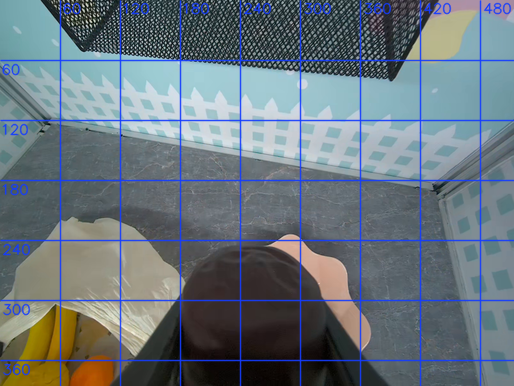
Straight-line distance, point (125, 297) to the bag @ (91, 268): 85 millimeters.
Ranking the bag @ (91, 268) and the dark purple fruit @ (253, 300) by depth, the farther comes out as the bag.
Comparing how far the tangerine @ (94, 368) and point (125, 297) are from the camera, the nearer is point (125, 297).
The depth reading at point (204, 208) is 524 millimeters.
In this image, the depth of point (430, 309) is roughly 431 millimeters.
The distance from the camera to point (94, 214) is 513 millimeters.
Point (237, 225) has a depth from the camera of 505 millimeters.
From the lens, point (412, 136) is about 479 millimeters away.
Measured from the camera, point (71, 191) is 543 millimeters away.
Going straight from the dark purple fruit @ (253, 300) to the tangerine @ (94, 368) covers 451 millimeters.
